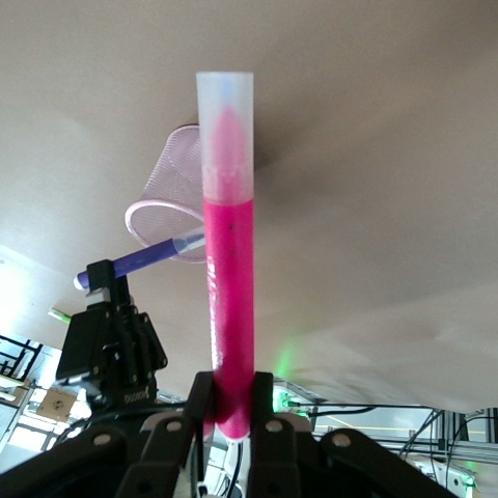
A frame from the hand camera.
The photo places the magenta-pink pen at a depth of 4 in.
